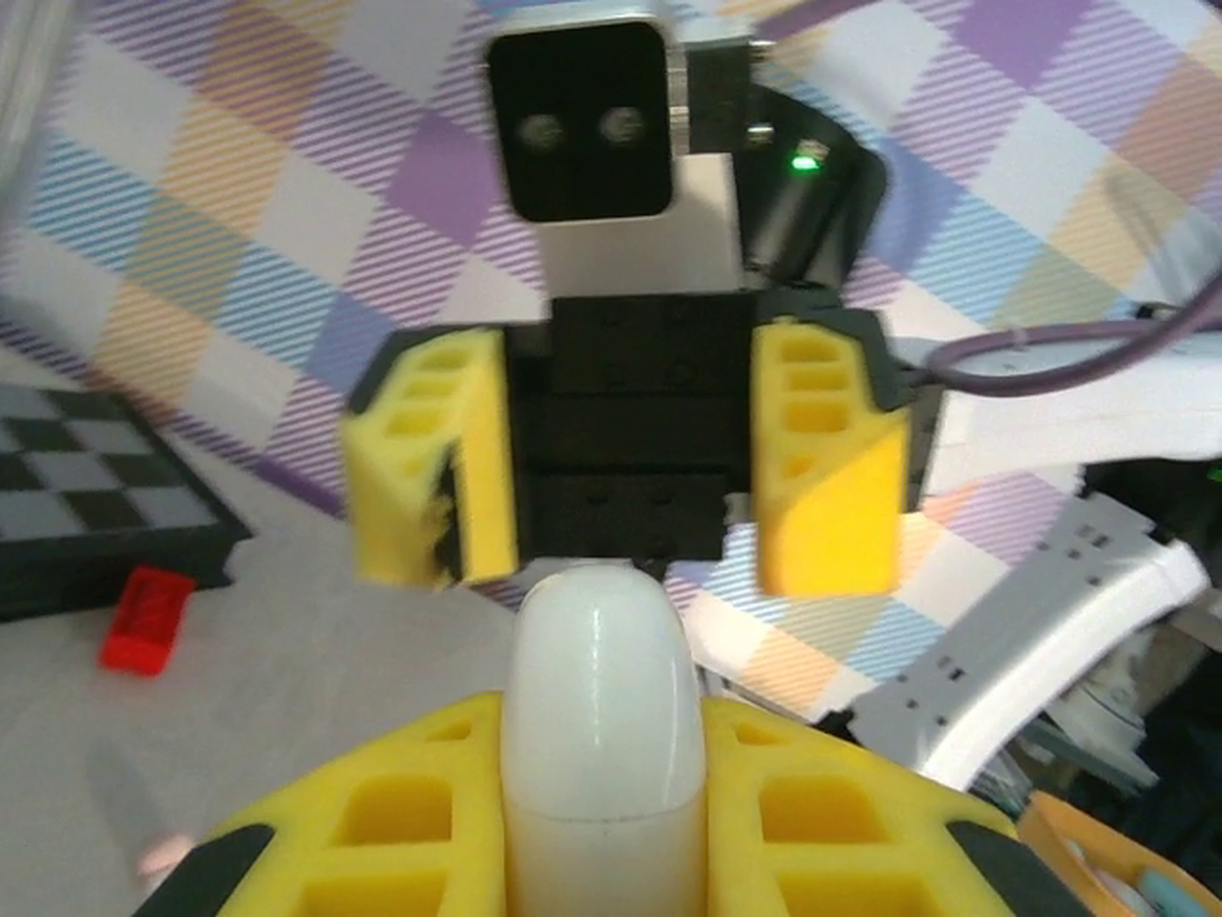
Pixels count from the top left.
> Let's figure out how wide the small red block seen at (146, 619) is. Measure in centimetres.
3
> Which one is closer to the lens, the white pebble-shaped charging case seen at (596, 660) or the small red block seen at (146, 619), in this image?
white pebble-shaped charging case
